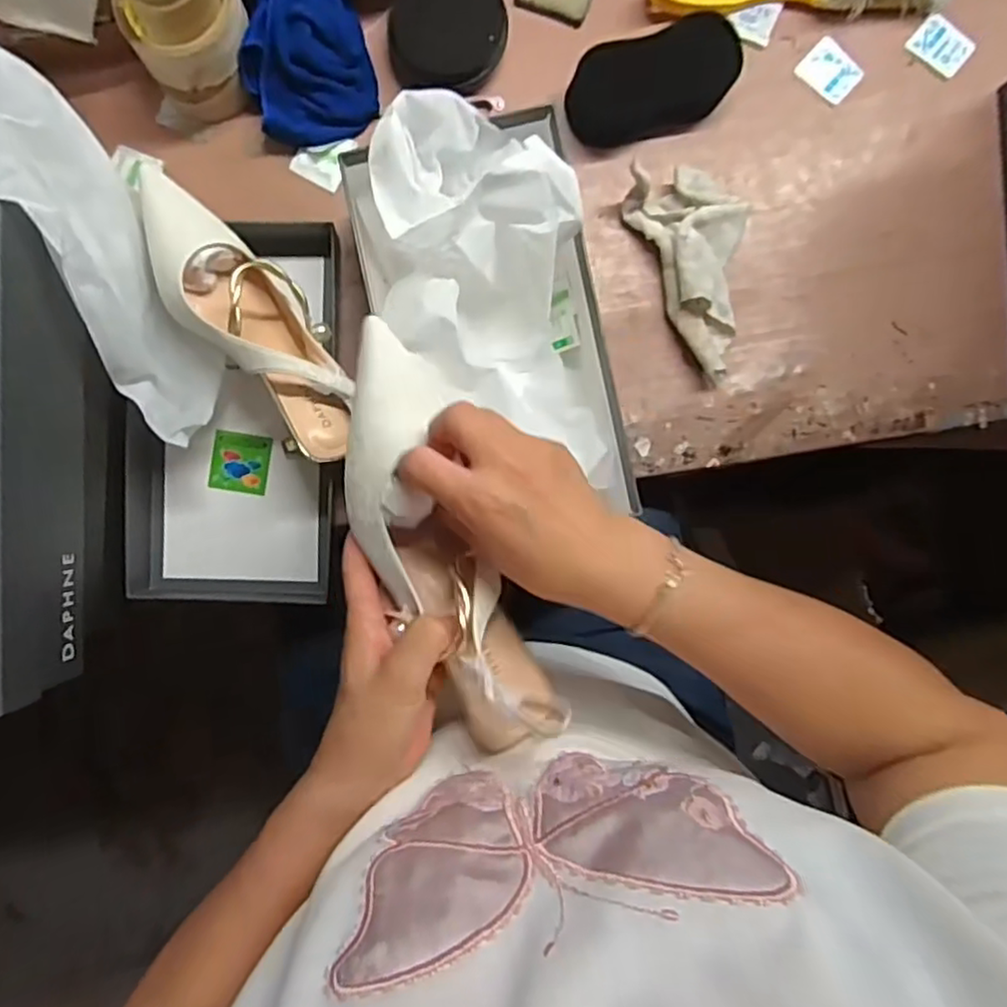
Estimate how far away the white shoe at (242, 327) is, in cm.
50.4
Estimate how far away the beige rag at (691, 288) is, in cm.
52.8
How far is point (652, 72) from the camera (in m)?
0.506
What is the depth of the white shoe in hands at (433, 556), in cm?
38.3
